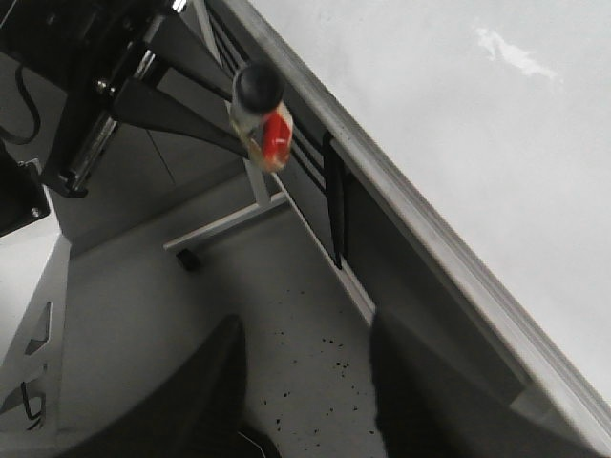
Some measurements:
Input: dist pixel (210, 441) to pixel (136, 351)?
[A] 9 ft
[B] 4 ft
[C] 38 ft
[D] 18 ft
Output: B
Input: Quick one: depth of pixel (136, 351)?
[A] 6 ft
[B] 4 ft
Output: B
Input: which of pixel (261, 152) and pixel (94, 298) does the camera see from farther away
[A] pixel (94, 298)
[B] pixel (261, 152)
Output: A
